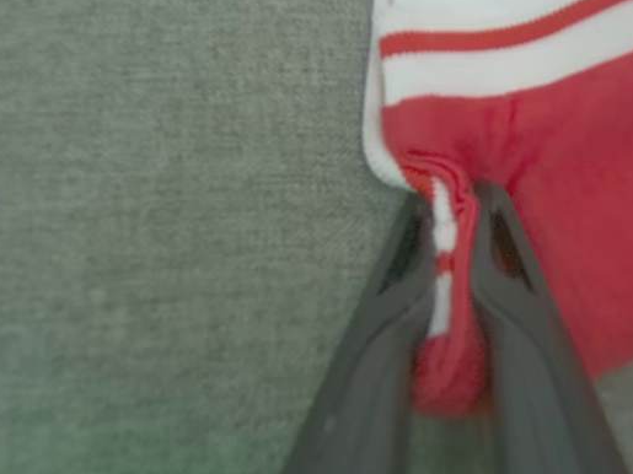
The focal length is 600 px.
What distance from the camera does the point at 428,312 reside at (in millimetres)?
81

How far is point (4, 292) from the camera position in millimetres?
104

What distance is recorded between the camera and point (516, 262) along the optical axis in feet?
0.276

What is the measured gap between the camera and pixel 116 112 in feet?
0.359

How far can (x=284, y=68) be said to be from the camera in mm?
109

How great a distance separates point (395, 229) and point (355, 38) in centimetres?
3.9

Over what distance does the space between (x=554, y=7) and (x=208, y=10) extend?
0.065 meters

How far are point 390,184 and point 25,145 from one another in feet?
0.199

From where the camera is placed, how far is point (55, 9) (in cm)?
11.6

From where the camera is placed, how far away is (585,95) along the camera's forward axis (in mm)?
98

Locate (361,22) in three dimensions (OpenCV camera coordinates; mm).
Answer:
(8, -40, 111)

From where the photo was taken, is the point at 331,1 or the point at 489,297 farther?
the point at 331,1

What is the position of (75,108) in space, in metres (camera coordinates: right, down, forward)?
(-0.040, -0.022, 0.110)

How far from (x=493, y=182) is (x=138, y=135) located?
6.0 cm

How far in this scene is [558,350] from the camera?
0.230 feet

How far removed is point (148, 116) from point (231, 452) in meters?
0.056

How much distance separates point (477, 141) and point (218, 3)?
55 mm

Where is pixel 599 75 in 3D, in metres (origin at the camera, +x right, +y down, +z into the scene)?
(0.050, -0.029, 0.099)

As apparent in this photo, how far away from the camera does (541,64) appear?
103mm

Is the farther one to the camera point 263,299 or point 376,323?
point 263,299
